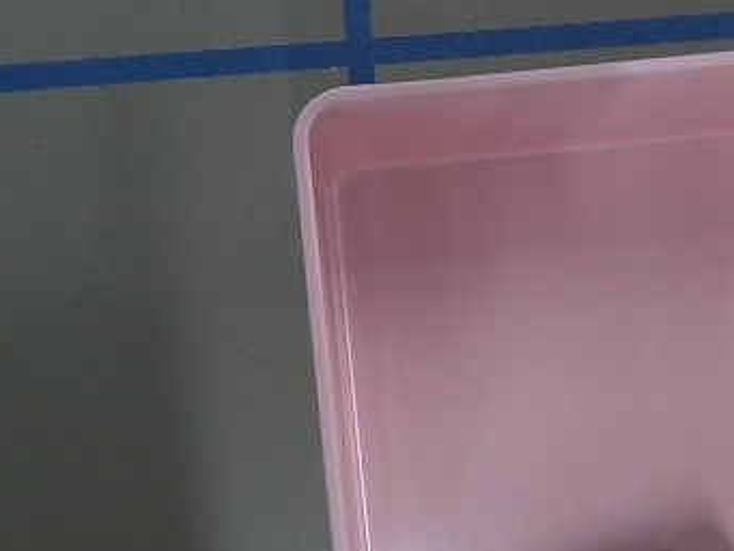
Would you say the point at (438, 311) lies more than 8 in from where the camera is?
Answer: Yes
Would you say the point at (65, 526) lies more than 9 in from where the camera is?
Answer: Yes
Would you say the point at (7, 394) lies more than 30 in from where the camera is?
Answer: No
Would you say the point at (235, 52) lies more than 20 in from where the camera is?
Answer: No
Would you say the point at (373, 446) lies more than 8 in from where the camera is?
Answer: Yes
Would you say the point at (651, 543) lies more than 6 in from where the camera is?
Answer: Yes
